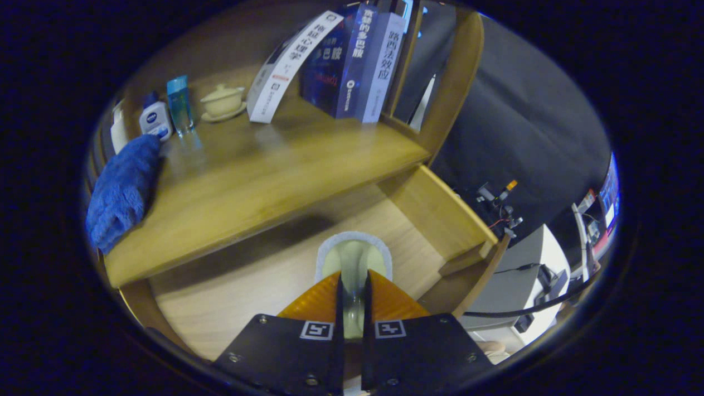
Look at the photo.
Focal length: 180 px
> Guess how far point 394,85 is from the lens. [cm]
22.6
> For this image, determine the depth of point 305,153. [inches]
7.8
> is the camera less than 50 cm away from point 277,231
yes
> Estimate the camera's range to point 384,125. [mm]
279
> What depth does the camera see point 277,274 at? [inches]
8.4
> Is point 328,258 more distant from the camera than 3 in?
yes
